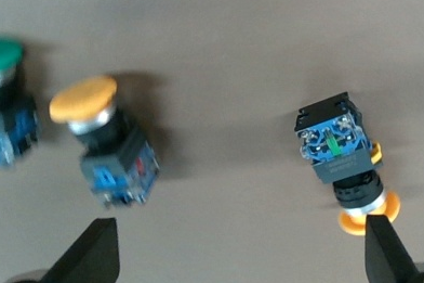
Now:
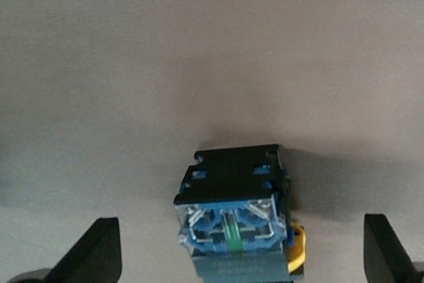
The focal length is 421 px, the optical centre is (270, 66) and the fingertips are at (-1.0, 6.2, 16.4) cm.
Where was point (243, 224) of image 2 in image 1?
[337, 135]
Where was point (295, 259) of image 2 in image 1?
[375, 155]
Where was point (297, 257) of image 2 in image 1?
[376, 154]
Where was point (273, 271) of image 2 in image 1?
[362, 163]
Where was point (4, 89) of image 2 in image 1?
[183, 97]
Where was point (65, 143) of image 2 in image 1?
[222, 125]
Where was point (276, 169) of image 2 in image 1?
[349, 104]
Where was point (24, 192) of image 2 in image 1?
[202, 165]
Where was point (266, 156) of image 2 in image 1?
[342, 98]
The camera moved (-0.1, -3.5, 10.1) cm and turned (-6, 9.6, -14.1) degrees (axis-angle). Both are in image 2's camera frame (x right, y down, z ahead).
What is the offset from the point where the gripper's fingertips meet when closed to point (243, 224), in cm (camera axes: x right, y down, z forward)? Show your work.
In image 1: (337, 135)
Lens distortion: small
Corrected for the turn = (337, 135) rotated by (6, -9.6, 14.1) degrees = (253, 96)
Parallax in y = 96 − 224 = -128 px
Pixels from centre = 96 − 66 = 30 px
Depth = (focal length × move down − pixels from centre × move ahead) / parallax = (421 × (-3.5) − 30 × 10.1) / (-128) = (-1473.5 − 303) / (-128) = -1776.5 / (-128) = 13.9 cm
Right of the camera = (x − centre x) × depth / focal length = (243 − 270) × 13.9 / 421 = -0.9 cm
Down from the camera = (y − centre y) × depth / focal length = (224 − 66) × 13.9 / 421 = 5.2 cm
From the fingertips = (right, down, depth) − fingertips = (-0.9, 5.2, 13.9) − (-1.0, 6.2, 16.4) = (0.1, -1.0, -2.5) cm
Between the fingers? maybe
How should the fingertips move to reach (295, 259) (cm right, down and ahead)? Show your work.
In image 1: (375, 155)
Lens distortion: small
Corrected for the turn = (375, 155) rotated by (6, -9.6, 14.1) degrees = (284, 122)
Parallax in y = 122 − 259 = -137 px
Pixels from centre = 122 − 66 = 56 px
Depth = (focal length × move down − pixels from centre × move ahead) / parallax = (421 × (-3.5) − 56 × 10.1) / (-137) = (-1473.5 − 565.6) / (-137) = -2039.1 / (-137) = 14.9 cm
Right of the camera = (x − centre x) × depth / focal length = (295 − 270) × 14.9 / 421 = 0.9 cm
Down from the camera = (y − centre y) × depth / focal length = (259 − 66) × 14.9 / 421 = 6.8 cm
From the fingertips = (right, down, depth) − fingertips = (0.9, 6.8, 14.9) − (-1.0, 6.2, 16.4) = (1.9, 0.6, -1.5) cm
Between the fingers? yes
